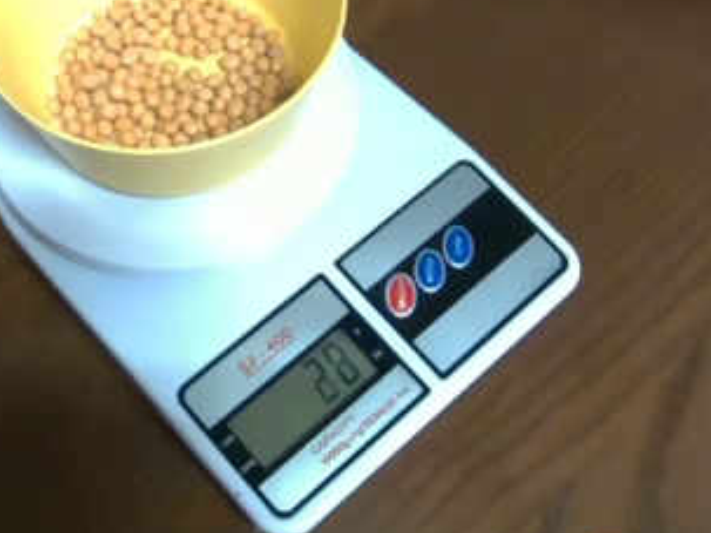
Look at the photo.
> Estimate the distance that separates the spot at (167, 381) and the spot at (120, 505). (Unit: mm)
47
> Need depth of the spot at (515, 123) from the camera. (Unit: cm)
34.1
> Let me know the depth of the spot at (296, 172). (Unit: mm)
277
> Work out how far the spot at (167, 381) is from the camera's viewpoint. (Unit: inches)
9.7
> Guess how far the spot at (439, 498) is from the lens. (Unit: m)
0.263
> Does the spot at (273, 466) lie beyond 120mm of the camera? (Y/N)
Y.
